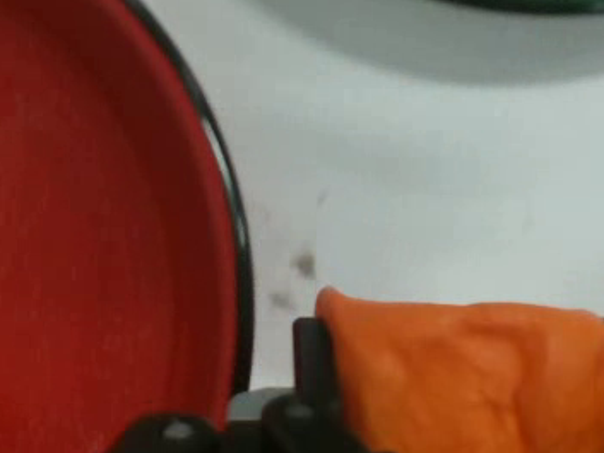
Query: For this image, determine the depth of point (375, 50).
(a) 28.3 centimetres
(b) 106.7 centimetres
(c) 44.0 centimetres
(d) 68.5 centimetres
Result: (a)
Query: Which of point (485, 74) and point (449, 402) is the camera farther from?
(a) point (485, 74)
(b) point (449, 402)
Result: (a)
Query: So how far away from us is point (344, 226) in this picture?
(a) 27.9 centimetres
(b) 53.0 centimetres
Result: (a)
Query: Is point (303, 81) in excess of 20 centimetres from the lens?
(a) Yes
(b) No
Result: (a)
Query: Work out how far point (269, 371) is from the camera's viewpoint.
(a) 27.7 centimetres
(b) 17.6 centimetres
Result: (a)
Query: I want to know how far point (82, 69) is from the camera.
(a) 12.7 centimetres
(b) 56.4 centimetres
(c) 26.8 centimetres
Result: (c)
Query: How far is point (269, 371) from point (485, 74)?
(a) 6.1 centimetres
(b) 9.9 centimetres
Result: (b)
